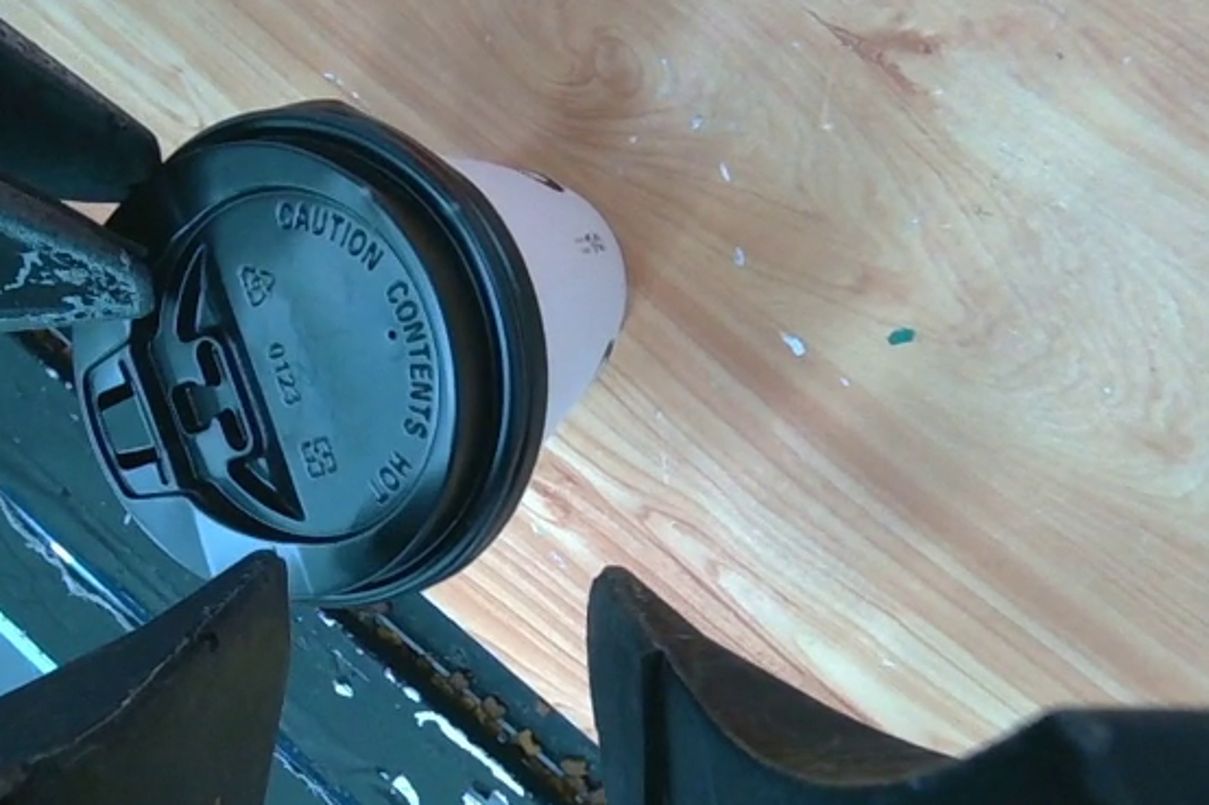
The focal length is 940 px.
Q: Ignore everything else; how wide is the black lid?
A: 75 millimetres
